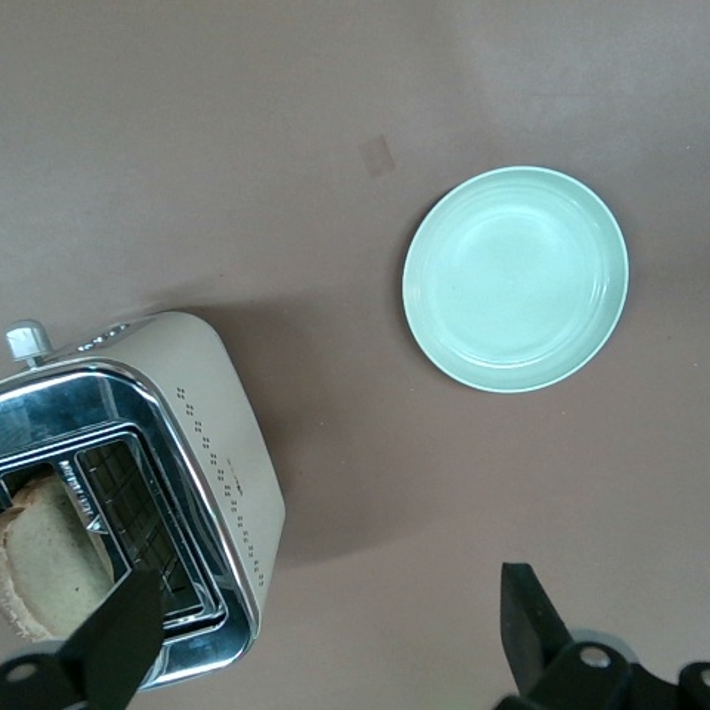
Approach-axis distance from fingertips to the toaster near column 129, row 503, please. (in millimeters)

232 millimeters in the pointing direction.

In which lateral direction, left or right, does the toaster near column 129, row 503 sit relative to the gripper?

Left, that's it.

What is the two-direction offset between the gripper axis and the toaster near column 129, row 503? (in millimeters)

It's 160 millimeters left and 58 millimeters down.

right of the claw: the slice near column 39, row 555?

nope

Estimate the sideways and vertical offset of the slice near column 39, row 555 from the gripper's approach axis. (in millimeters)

Move the gripper 200 millimeters left and 77 millimeters down.

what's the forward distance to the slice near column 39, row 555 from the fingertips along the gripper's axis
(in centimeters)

Still 18.9 centimeters.

